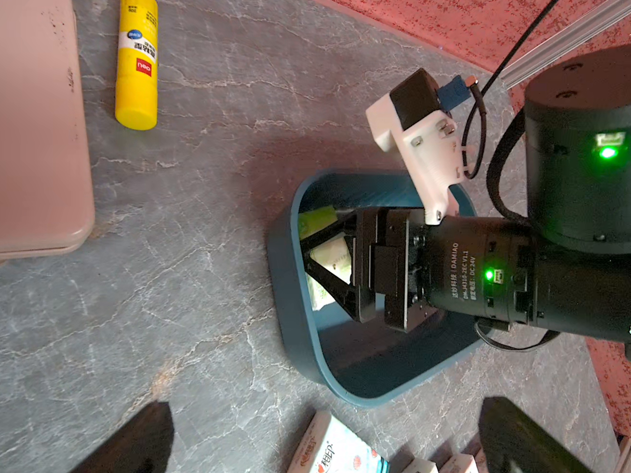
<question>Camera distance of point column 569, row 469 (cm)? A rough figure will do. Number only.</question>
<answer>6</answer>
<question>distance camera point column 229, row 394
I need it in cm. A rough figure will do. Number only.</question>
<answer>23</answer>
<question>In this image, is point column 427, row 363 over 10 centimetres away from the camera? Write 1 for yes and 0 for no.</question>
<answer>1</answer>
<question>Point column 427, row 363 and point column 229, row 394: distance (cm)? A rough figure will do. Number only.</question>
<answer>16</answer>
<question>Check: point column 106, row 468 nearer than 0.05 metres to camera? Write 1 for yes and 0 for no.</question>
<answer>0</answer>
